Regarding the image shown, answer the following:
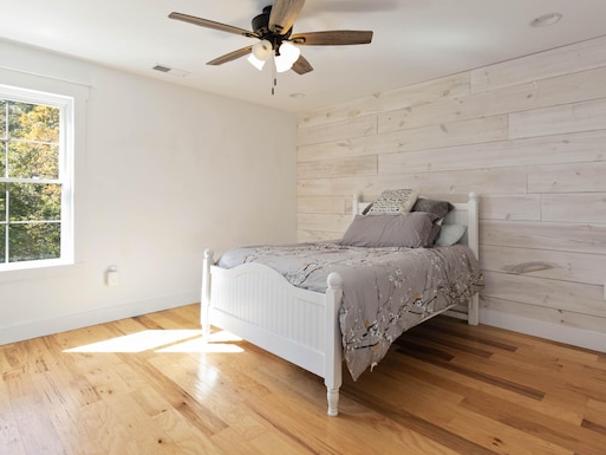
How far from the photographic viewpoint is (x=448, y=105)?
3304mm

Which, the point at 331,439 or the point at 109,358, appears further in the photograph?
the point at 109,358

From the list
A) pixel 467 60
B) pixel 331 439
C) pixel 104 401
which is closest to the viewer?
pixel 331 439

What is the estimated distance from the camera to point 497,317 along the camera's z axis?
3095 mm

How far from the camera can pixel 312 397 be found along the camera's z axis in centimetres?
201

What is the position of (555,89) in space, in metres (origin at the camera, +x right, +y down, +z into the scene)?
(1.91, -1.05, 2.72)

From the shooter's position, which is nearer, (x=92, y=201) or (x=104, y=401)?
(x=104, y=401)

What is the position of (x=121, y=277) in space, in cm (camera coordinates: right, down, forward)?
(-164, 44, 332)

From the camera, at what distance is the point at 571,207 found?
267 cm

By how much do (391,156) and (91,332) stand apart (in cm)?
316

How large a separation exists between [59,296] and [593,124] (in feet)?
14.0

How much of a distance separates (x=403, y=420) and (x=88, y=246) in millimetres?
2773

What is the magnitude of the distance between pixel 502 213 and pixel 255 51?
234 cm

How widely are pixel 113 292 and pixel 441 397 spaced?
278 cm

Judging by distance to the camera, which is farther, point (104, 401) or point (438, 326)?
point (438, 326)

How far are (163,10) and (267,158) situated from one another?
2295 mm

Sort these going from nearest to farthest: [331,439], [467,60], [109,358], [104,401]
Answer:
[331,439] < [104,401] < [109,358] < [467,60]

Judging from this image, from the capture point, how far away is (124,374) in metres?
2.28

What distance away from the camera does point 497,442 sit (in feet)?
5.34

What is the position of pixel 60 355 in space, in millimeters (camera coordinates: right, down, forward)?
(-1668, 876, 2551)

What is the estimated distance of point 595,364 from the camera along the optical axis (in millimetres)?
2395

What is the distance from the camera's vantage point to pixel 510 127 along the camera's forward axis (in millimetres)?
2944

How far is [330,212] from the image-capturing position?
14.4 ft
